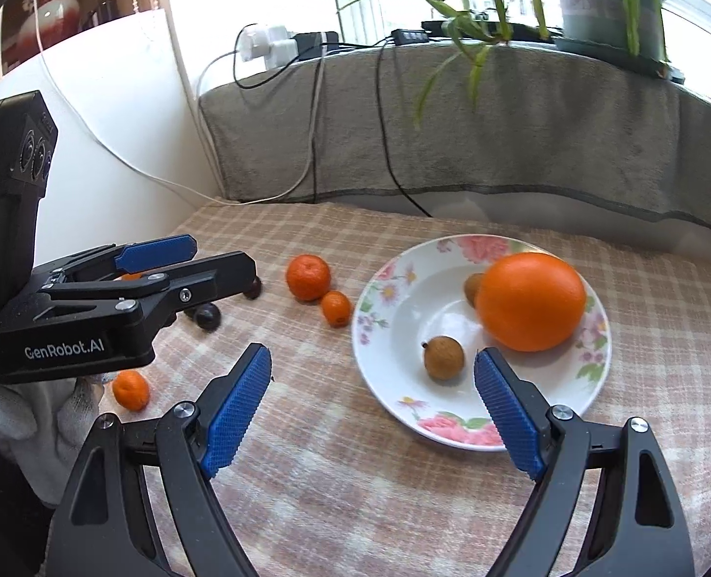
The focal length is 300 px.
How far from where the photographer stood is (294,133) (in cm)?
36.0

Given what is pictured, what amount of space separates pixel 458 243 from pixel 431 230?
7.9 cm

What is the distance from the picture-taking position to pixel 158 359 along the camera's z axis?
248 mm

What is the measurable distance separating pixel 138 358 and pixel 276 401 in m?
0.14

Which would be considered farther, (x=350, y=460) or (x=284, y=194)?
(x=284, y=194)

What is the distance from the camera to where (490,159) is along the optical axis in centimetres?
27.7

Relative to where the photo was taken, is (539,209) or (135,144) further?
(135,144)

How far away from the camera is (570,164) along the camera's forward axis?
9.11 inches

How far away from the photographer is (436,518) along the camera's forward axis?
12.6 cm

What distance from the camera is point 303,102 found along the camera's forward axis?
1.046 feet

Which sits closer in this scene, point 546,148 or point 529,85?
point 529,85

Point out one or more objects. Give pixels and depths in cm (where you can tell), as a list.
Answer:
- brown fruit [472,289]
- big orange [530,301]: 15.5 cm
- tabletop [368,473]: 15.5 cm

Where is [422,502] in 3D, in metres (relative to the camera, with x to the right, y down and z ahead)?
(0.036, 0.121, 0.135)

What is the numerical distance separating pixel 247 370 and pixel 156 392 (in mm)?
205

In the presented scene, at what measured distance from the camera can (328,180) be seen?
390 mm

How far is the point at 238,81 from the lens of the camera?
324mm

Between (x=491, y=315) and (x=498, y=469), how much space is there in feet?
0.32

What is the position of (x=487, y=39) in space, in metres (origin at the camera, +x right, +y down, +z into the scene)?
(0.091, -0.175, 0.143)
